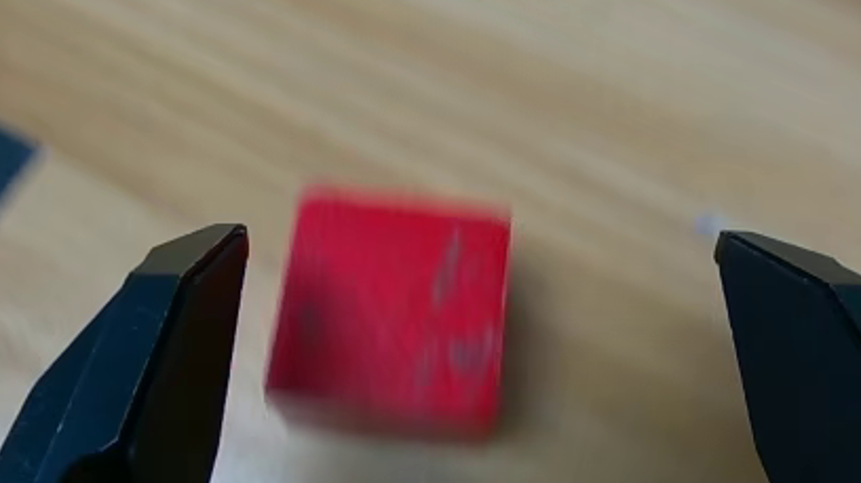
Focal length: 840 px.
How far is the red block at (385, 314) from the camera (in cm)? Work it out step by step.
Physical size ≈ 3.8 cm
Edge pixels: (281, 299), (502, 331)
Apparent size = √((502 − 281)² + (331 − 299)²) = 223 px
Depth = focal length × physical size / apparent size = 840 × 3.8 / 223 = 14.3 cm
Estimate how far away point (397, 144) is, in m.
0.199
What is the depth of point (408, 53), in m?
0.211
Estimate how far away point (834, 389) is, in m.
0.096
